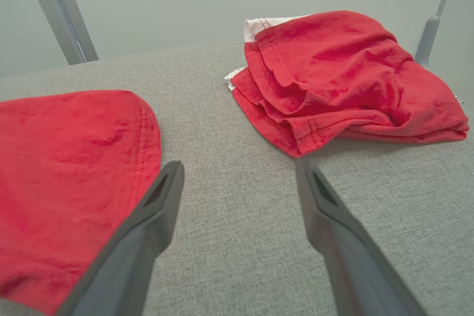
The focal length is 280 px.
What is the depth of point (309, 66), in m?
0.244
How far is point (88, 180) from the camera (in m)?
0.194
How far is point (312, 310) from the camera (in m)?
0.148
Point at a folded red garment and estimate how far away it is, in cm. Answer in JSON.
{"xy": [343, 79], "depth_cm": 22.5}
